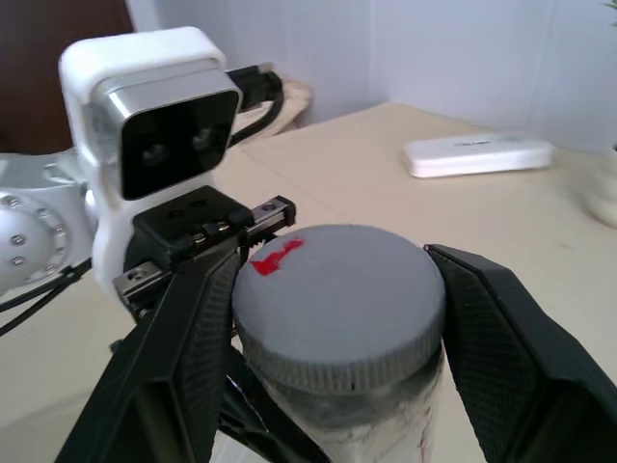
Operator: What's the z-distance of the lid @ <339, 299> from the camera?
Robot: 8.3 centimetres
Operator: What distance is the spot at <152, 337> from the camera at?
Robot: 6.4 centimetres
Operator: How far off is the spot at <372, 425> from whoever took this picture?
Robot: 8.2 centimetres
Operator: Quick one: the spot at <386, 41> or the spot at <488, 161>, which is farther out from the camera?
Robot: the spot at <386, 41>
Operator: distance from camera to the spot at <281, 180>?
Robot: 56.2 centimetres
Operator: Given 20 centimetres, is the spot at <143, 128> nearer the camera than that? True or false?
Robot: true
